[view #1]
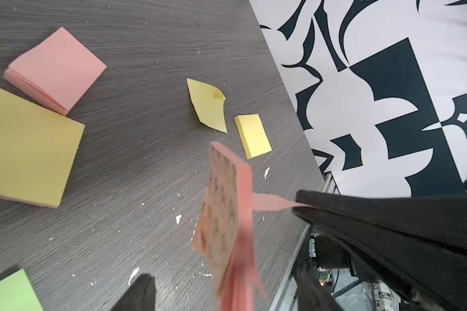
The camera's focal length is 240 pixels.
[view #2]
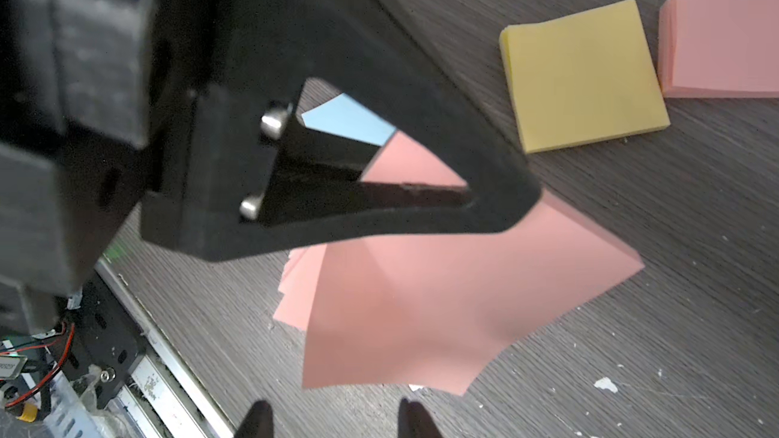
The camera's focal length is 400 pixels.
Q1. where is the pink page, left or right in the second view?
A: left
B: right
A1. B

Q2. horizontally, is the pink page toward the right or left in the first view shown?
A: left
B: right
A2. A

